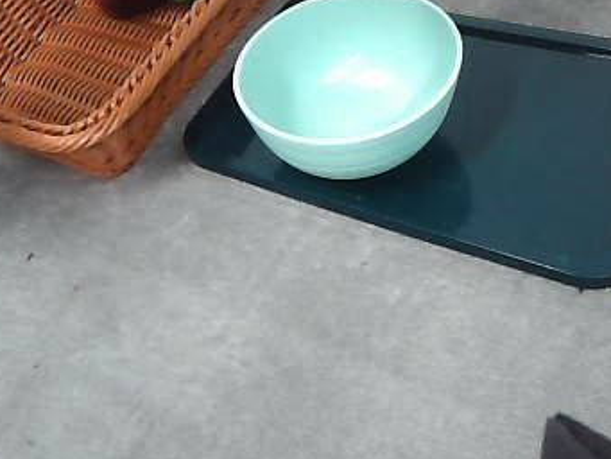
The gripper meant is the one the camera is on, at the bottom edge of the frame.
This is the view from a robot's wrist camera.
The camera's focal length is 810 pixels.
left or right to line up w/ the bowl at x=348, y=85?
I'm going with right.
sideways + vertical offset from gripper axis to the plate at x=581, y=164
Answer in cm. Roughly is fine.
It's 17 cm to the right and 4 cm down.
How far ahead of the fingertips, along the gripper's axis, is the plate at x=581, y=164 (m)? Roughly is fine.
0.30 m.
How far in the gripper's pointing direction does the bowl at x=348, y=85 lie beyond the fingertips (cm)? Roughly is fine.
I'd say 37 cm.
